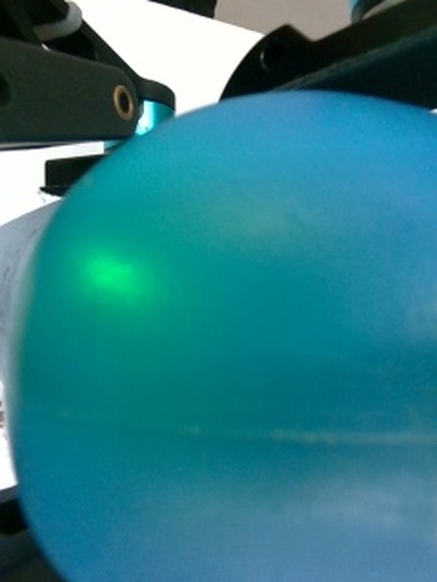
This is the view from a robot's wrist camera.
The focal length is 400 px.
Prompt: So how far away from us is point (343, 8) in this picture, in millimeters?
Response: around 1096 mm

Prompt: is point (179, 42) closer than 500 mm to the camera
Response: yes

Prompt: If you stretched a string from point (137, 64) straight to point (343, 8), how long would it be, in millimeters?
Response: around 1194 mm

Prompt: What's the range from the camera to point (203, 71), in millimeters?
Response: around 252 mm

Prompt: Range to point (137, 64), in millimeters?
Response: around 230 mm

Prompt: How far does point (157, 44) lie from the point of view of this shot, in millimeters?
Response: around 234 mm

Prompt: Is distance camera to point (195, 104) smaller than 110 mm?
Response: no

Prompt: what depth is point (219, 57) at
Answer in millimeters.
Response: around 257 mm

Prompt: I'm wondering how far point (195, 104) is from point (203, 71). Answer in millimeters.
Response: around 23 mm

